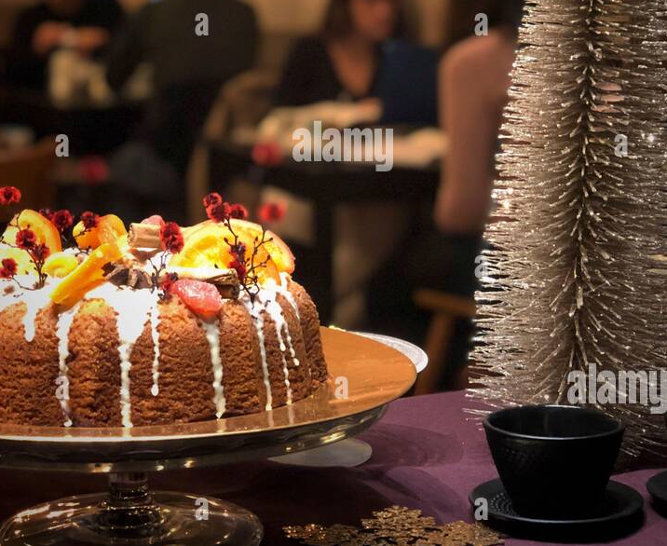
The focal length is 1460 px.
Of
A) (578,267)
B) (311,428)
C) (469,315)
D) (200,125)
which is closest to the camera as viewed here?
(311,428)

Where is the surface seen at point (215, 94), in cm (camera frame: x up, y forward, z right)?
(49, 400, -32)

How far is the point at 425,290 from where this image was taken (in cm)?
247

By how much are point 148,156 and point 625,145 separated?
2.77m

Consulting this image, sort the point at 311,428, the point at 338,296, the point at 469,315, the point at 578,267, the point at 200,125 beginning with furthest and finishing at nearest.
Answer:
the point at 200,125 → the point at 338,296 → the point at 469,315 → the point at 578,267 → the point at 311,428

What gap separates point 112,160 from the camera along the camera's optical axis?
150 inches

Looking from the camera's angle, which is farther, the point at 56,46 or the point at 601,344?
the point at 56,46

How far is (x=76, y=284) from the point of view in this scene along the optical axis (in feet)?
3.17

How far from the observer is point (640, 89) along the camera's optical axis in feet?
3.59

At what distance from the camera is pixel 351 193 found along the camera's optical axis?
2874 mm

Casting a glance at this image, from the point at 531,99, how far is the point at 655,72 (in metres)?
0.10

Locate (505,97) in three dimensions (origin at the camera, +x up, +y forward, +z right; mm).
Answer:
(270, 2244, 265)

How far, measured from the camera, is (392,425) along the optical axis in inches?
48.0

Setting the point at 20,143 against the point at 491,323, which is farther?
the point at 20,143

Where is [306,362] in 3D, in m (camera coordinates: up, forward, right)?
(-0.06, 1.03, -0.02)

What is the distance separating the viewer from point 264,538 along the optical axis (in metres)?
0.98

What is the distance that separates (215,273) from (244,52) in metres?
3.11

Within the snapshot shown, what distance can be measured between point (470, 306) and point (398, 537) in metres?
1.31

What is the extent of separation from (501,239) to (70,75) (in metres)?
3.08

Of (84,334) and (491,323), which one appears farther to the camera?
(491,323)

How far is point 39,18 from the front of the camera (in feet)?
14.8

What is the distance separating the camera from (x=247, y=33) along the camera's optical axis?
13.2 ft

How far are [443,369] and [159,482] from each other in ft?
4.60
